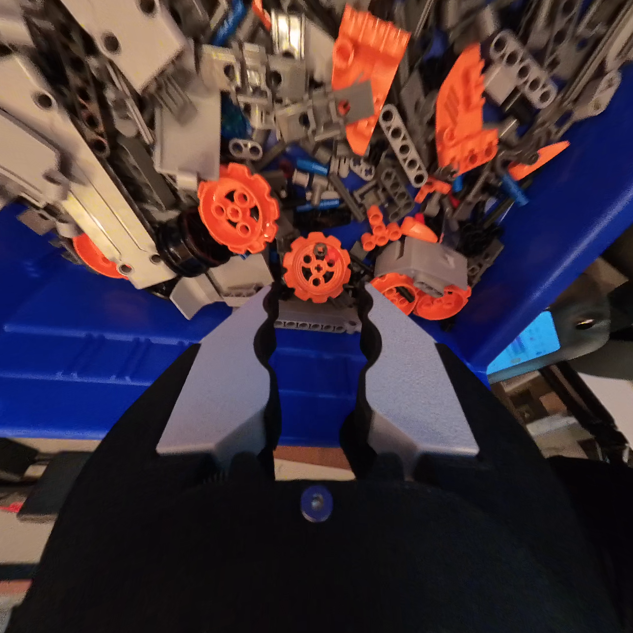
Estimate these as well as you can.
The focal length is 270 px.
Query: Which would the camera see as farther away: the large grey assembled model @ (82,130) or the spot at pixel (98,254)?
Result: The spot at pixel (98,254)
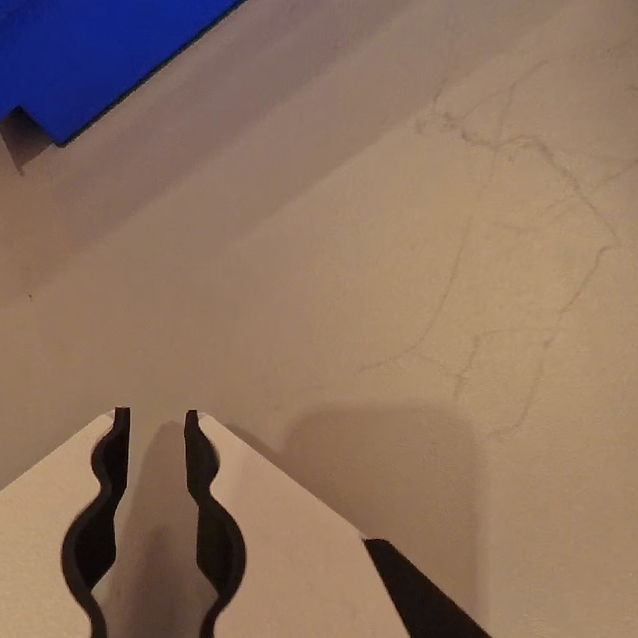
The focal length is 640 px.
Query: Which would the camera see as farther away: the spot at pixel (433,320) or the spot at pixel (114,35)?
Result: The spot at pixel (114,35)
